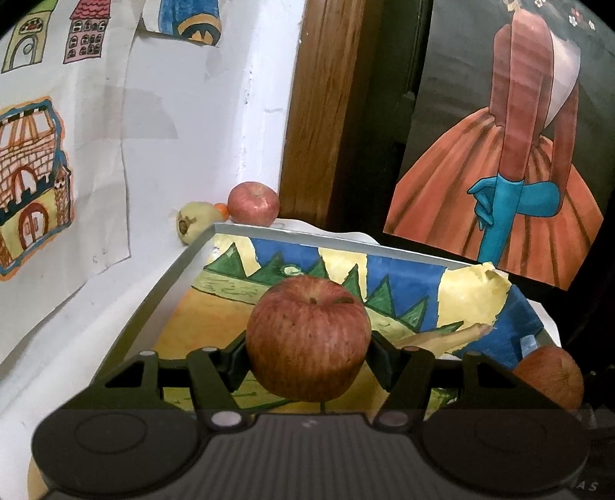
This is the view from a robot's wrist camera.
How far from the camera would you say the box at (185, 269) is?
244 mm.
Let me know the depth of the apple at (308, 337).
112 mm.
nearer the camera? the spot at pixel (298, 305) or the spot at pixel (116, 194)
The spot at pixel (298, 305).
the spot at pixel (303, 92) further from lens than the spot at pixel (149, 189)
Return a boolean.
True
distance from camera to the spot at pixel (403, 314)?
264 mm.
Can you tell how far the spot at pixel (241, 276) is from the camera?
279 mm.
Is distance camera to the spot at pixel (513, 138) smaller than 800 mm? Return a boolean.
True
Can you estimate how far the apple at (308, 337) is from the box at (185, 269)?
176 mm.
